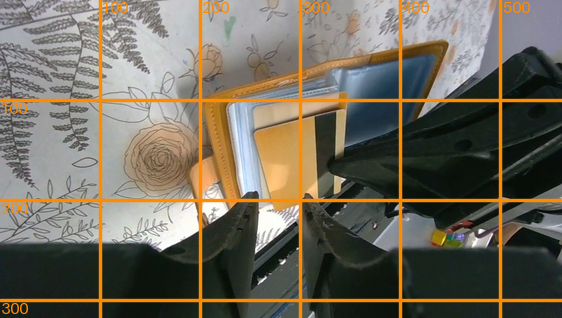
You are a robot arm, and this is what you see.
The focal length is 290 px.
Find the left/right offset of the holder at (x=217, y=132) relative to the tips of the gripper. Left by 1.3 inches
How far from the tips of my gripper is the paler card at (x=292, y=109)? About 1.9 inches
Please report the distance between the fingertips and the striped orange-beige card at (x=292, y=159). About 1.4 inches
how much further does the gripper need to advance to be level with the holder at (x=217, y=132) About 1.1 inches
